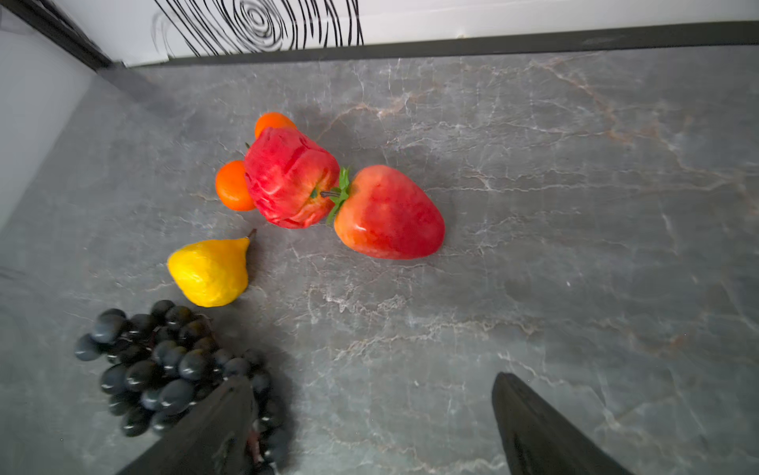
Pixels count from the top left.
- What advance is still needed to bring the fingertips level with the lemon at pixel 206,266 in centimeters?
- 10.4 centimetres
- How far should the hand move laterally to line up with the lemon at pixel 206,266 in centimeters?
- 12.4 centimetres left
